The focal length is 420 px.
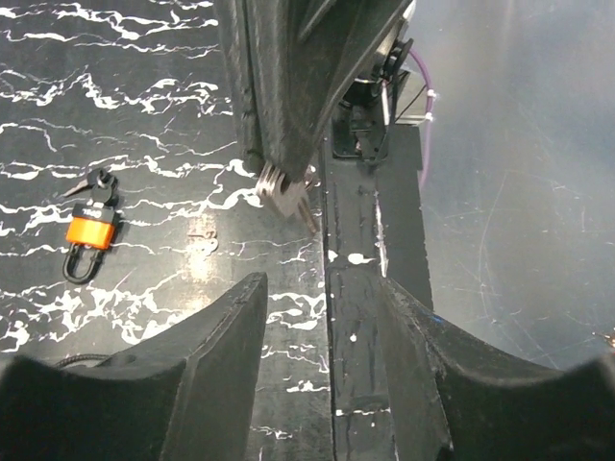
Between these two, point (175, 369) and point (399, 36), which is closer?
point (175, 369)

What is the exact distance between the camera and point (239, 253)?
475 mm

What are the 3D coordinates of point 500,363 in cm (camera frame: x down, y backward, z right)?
(2.4, -7.1, 3.4)

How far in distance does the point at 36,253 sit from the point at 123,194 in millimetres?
109

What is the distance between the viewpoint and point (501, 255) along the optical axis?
0.496 m

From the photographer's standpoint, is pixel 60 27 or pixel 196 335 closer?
pixel 196 335

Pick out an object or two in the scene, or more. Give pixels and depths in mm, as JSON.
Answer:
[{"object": "orange padlock", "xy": [90, 230], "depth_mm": 451}]

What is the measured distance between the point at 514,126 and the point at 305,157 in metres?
0.536

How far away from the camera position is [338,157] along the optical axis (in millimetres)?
522

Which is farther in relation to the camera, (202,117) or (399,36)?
(202,117)

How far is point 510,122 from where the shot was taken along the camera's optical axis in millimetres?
559

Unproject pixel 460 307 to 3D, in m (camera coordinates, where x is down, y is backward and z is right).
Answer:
(0.090, -0.472, 0.178)

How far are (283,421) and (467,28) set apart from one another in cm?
59.1

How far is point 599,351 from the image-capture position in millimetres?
466

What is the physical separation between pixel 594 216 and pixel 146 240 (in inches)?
21.97

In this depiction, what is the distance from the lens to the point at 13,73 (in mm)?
528

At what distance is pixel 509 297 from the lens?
0.480 metres

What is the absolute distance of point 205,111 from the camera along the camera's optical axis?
53.1 cm
